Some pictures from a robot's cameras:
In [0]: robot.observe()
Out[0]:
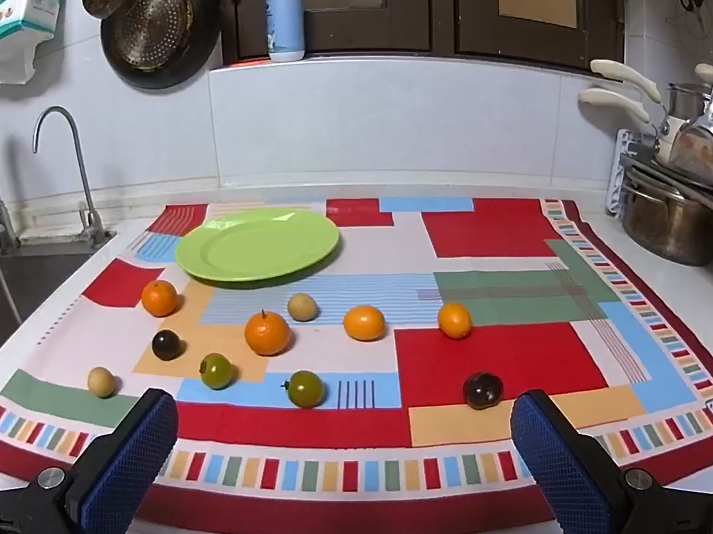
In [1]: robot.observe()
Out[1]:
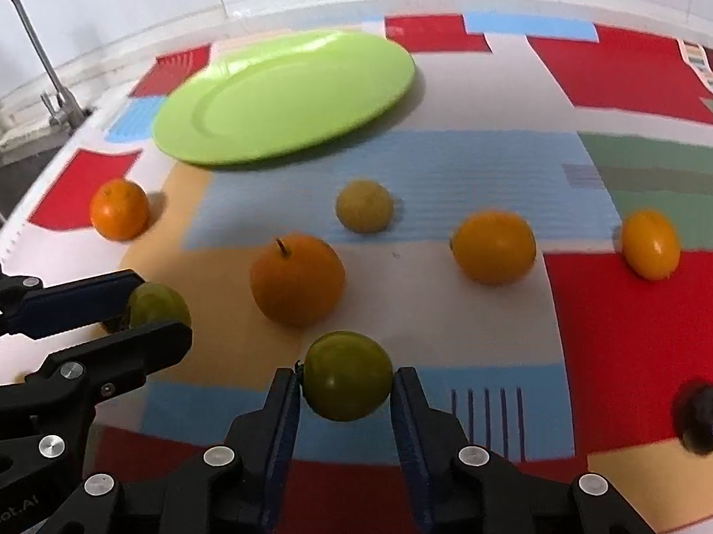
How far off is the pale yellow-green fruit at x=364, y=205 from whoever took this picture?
19.1 centimetres.
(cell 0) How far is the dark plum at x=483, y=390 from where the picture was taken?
27.6 centimetres.
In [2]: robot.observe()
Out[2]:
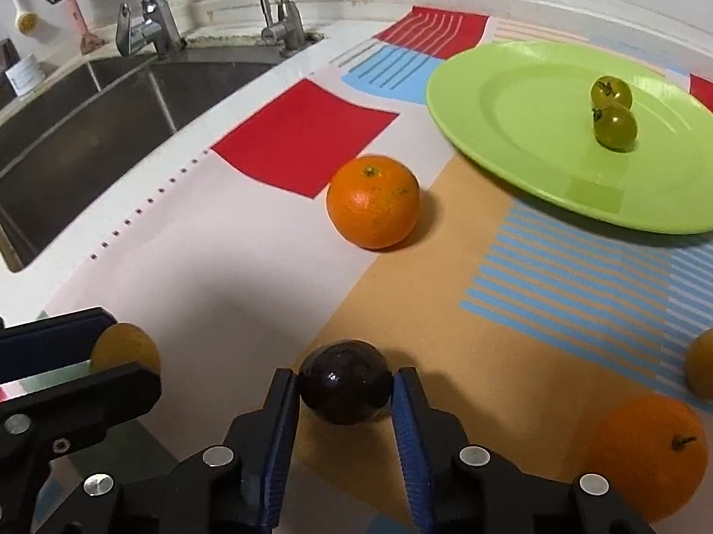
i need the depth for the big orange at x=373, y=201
15.6 centimetres.
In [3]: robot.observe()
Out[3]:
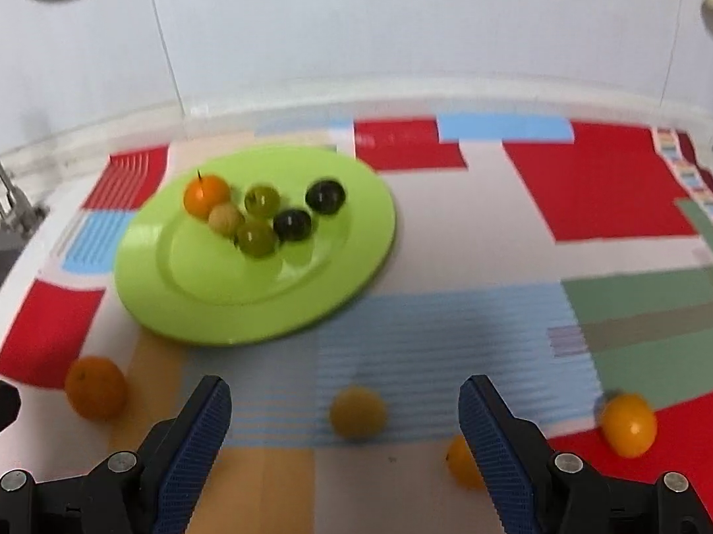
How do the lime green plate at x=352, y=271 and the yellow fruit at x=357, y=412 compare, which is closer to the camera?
The yellow fruit.
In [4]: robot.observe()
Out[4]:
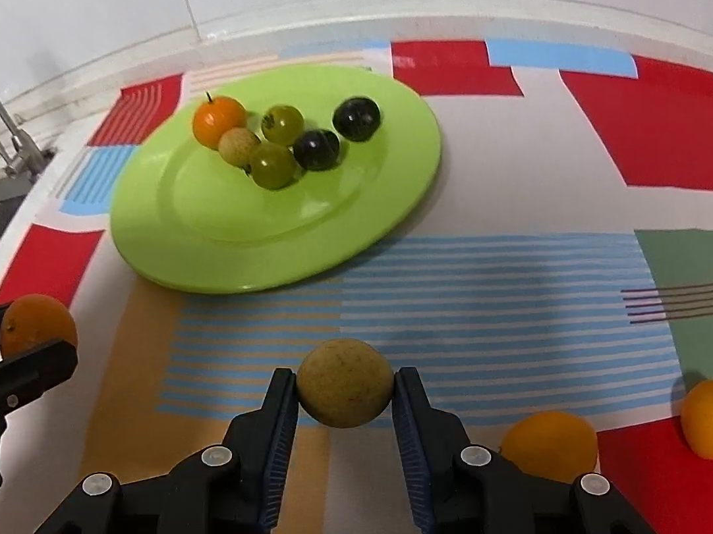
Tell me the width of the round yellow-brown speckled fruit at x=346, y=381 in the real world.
2.6 centimetres.
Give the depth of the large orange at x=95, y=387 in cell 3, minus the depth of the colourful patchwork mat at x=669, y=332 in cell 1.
5.1 centimetres.
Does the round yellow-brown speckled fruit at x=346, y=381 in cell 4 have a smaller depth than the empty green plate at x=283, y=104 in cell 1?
Yep.
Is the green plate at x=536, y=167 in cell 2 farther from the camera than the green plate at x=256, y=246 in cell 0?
Nope.
